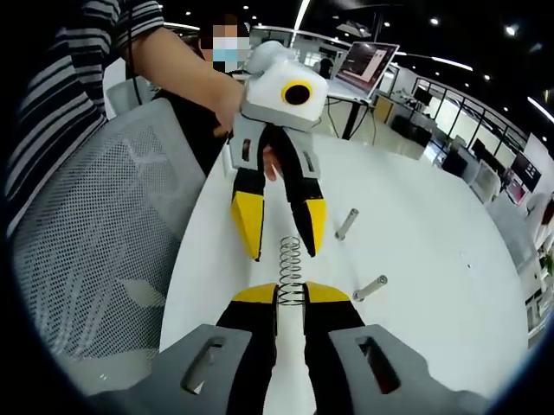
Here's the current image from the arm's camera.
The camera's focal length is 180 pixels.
As seen in the photo, which lies farther from the camera: pixel <379, 137> or pixel <293, 207>?
pixel <379, 137>

Any idea how far pixel <293, 207> is from pixel <428, 150>? (Unit: inches)
214.3 inches

What's the distance from my viewpoint to pixel <312, 251>? (Unit: inches)
5.7 inches

How far off is pixel <413, 328> from whoever took this picture? (Unit: inches)
6.5 inches

Estimate the camera's range to pixel <396, 81>. (Unit: inches)
149.1 inches

How much farther off is pixel <428, 150> than pixel <242, 141>? (Unit: inches)
139.3 inches

